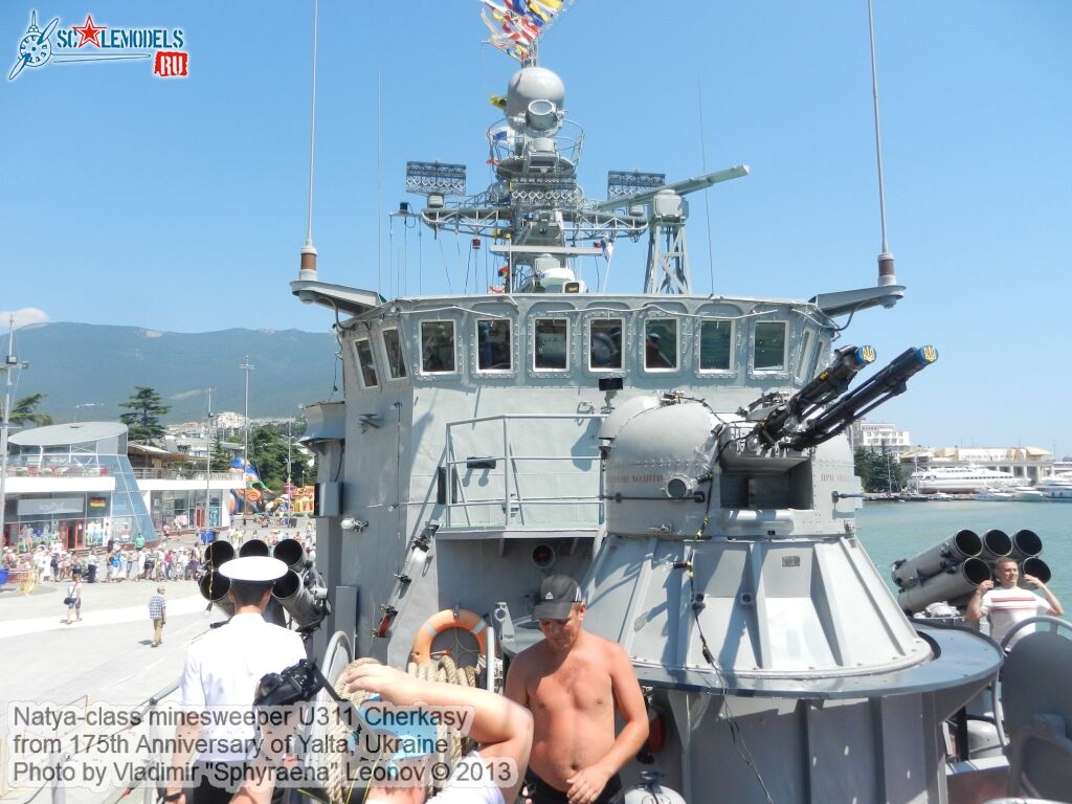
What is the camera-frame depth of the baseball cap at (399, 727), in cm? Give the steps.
Opposite edges: (361, 717), (438, 718)
Actual size parallel to the image plane ≈ 17.2 cm
Apparent size = √((438 − 361)² + (718 − 717)²) = 77 px
Focal length ≈ 770 px
Distance from the camera = focal length × actual size / apparent size = 770 × 17.2 / 77 = 172.0 cm
